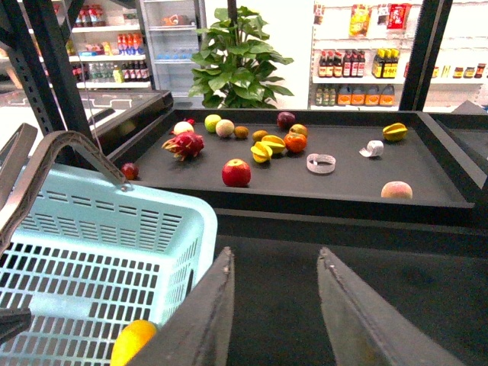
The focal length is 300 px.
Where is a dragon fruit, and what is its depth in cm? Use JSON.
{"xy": [184, 144], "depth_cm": 114.1}
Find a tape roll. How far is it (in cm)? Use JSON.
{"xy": [320, 162], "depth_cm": 110.4}
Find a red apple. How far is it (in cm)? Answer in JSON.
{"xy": [237, 172], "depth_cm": 96.7}
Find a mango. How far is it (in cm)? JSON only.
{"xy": [133, 340], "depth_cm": 42.7}
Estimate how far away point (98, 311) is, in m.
0.485
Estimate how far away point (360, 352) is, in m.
0.070
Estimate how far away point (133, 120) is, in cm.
125.6
